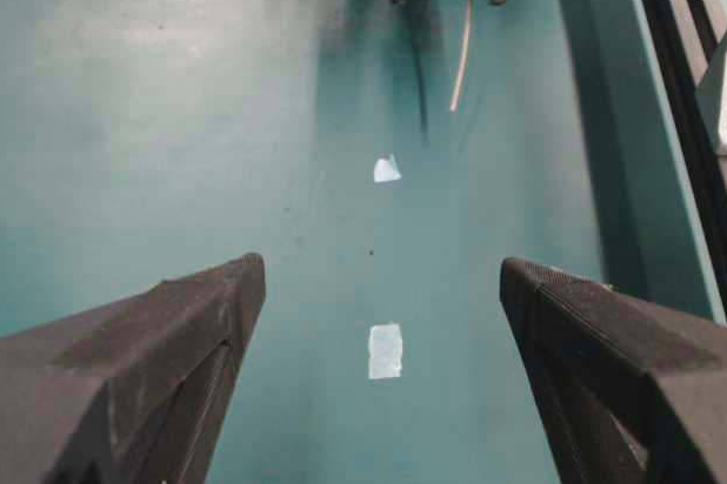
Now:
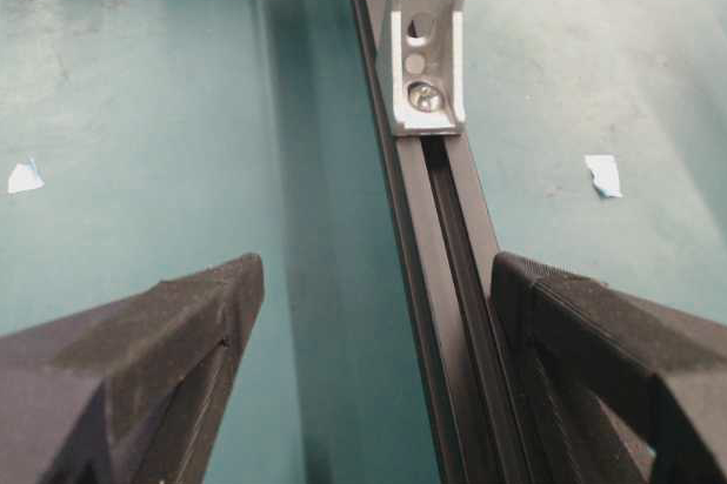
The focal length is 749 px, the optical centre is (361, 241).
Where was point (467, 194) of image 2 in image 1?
out of view
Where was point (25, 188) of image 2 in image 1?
[387, 176]
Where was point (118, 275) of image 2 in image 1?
[466, 252]
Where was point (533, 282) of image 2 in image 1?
on the gripper
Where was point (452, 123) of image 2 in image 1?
out of view
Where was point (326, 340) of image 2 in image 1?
hidden
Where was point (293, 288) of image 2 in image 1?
[607, 275]
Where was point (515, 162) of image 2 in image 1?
out of view
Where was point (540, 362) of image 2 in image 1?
on the gripper
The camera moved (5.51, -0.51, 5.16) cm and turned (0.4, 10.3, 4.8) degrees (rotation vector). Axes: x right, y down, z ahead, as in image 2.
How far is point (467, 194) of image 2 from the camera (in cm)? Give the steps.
Same point in image 1: out of view, so can't triangulate
Depth ≈ 18.6 cm
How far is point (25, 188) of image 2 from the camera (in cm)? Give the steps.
Same point in image 1: (387, 176)
Lens distortion: small
Corrected for the turn = (387, 176) rotated by (-0.4, -10.3, -4.8) degrees = (246, 184)
Parallax in x = 246 − 25 = 221 px
Pixels from centre = 246 − 361 = -115 px
Depth = (focal length × move right − pixels from centre × move ahead) ÷ parallax = (749 × 5.51 − (-115) × 5.16) ÷ 221 = (4126.99 − (-593.4)) ÷ 221 = 4720.39 ÷ 221 = 21.4 cm
